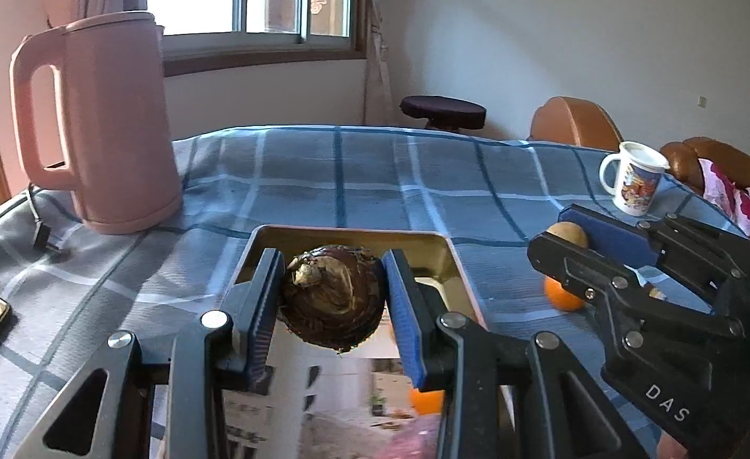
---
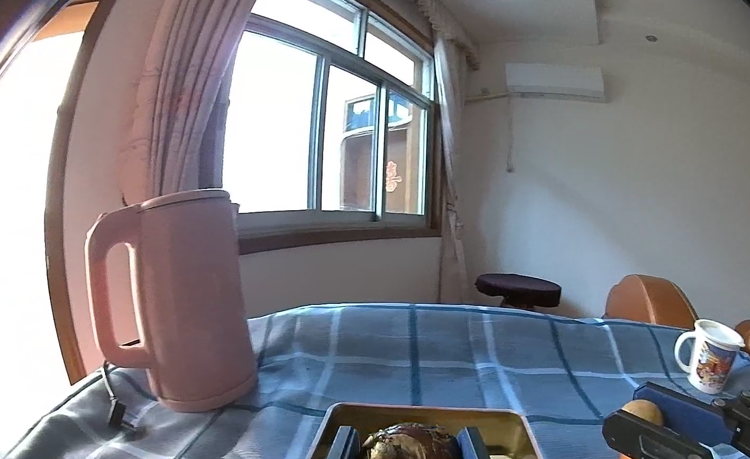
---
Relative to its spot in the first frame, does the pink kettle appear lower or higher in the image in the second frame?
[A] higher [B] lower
B
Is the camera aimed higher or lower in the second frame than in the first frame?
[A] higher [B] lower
A
